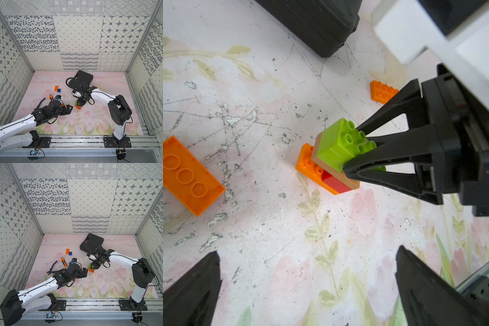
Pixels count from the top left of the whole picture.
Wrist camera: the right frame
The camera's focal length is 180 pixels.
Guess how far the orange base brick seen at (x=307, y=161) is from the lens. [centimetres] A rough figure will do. 19
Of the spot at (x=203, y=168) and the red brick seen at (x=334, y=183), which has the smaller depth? spot at (x=203, y=168)
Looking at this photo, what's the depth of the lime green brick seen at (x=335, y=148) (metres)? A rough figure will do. 0.16
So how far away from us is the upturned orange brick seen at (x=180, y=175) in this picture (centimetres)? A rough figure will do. 15
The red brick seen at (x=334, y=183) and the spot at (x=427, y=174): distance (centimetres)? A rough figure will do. 9
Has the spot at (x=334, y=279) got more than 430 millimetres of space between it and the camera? no
